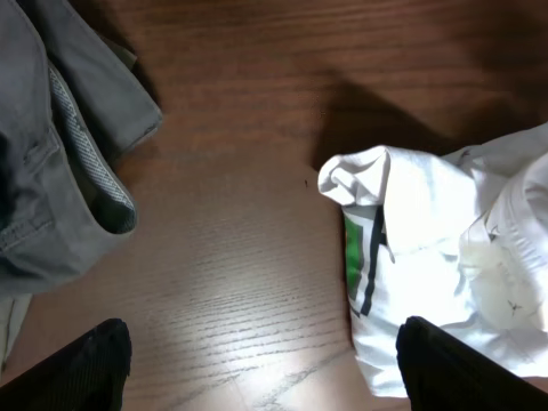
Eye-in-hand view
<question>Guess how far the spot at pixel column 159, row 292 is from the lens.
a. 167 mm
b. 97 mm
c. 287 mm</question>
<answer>c</answer>
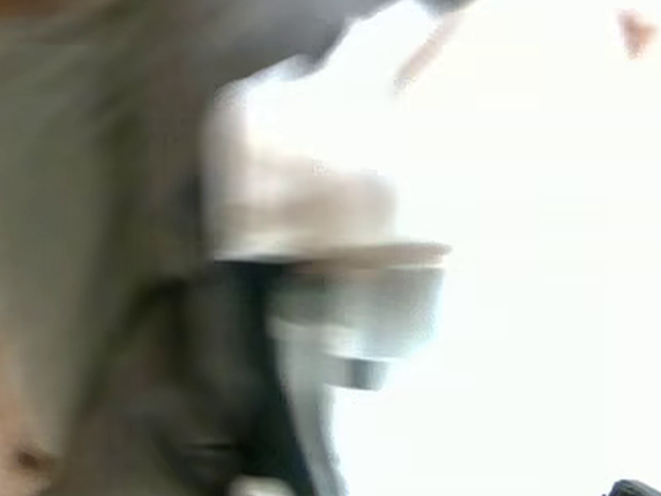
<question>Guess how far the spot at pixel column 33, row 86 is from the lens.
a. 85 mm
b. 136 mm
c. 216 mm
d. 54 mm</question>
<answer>c</answer>
